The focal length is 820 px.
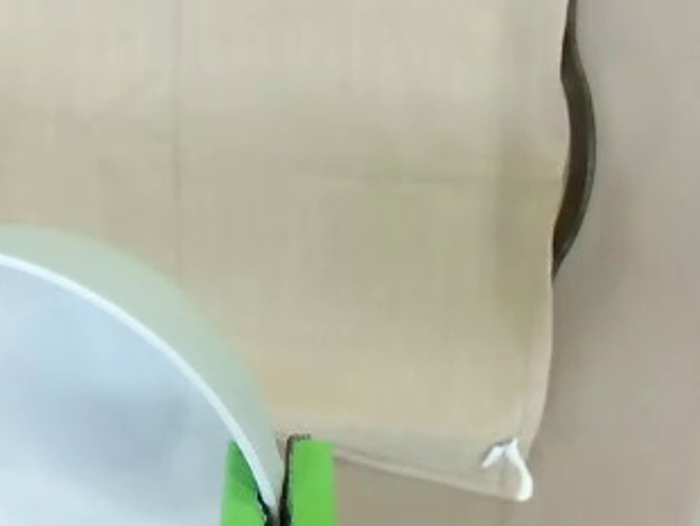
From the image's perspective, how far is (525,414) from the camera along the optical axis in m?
0.417

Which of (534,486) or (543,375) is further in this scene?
(534,486)

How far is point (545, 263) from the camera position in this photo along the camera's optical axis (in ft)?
1.315

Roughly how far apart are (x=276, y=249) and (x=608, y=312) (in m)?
0.181

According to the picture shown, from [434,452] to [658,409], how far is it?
13.0 cm

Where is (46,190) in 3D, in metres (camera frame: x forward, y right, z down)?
(0.430, -0.167, -0.040)

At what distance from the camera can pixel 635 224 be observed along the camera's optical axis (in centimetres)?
41.8

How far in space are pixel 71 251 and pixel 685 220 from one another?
36.2cm

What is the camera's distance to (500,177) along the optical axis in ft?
1.347

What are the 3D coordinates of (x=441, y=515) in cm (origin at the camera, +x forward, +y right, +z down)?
(46.2, 5.5, 14.7)

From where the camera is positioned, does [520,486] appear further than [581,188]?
Yes

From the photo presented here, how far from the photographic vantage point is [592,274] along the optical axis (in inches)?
16.75

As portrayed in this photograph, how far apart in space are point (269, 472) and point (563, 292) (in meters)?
0.325

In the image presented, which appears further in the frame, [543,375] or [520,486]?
[520,486]

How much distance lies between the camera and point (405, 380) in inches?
16.74

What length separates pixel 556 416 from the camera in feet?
1.456

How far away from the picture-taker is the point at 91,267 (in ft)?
0.425

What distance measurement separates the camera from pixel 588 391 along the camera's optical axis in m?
0.440

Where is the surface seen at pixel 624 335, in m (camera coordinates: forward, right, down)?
(0.431, 0.150, 0.039)

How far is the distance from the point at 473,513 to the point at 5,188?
32.6 cm

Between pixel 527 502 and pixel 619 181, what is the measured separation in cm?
18.8
